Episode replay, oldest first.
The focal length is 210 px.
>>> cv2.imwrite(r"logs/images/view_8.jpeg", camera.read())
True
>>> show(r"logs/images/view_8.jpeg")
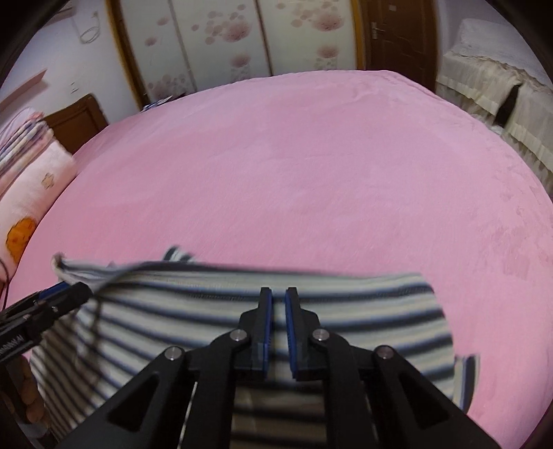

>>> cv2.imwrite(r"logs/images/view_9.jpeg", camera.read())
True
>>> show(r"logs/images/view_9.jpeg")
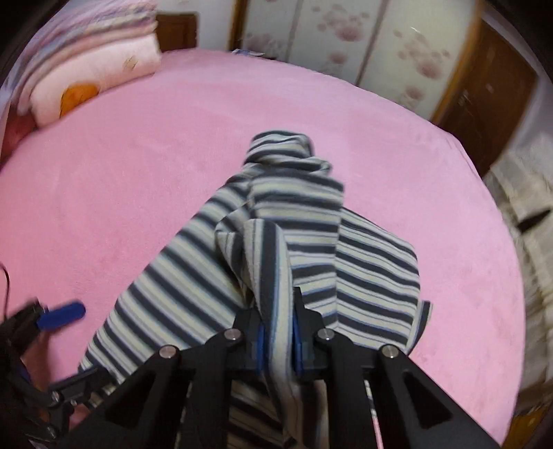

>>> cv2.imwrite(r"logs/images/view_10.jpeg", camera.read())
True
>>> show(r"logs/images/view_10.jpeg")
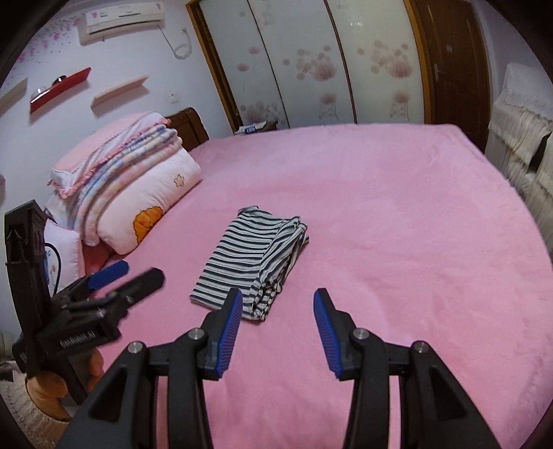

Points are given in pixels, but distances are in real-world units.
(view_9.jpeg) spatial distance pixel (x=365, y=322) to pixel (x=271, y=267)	10 centimetres
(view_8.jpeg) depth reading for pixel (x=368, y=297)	11 centimetres
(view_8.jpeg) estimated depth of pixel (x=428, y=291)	11 centimetres
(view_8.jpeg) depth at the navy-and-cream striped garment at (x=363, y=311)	11 centimetres
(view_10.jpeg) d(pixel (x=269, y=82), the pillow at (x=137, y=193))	177 centimetres
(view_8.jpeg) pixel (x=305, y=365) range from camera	6 centimetres
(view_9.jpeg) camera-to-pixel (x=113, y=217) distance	19 centimetres
